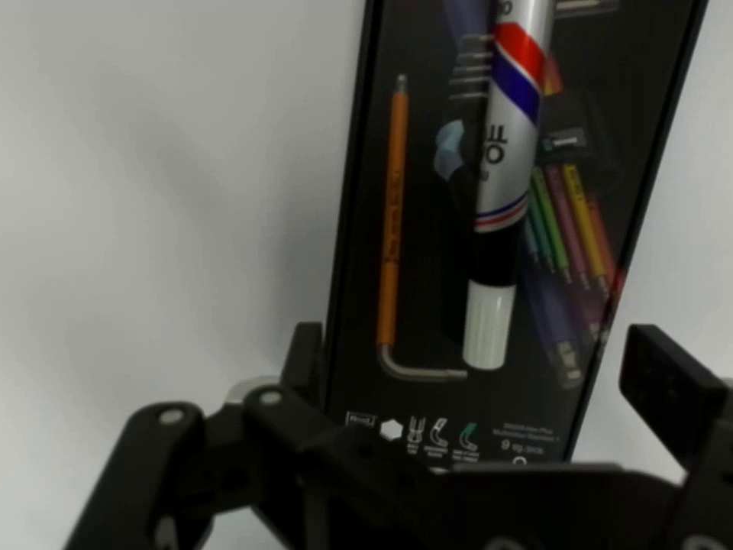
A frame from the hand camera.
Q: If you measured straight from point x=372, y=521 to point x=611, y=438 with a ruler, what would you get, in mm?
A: About 191 mm apart.
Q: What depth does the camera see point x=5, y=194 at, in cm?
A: Close to 21.7 cm.
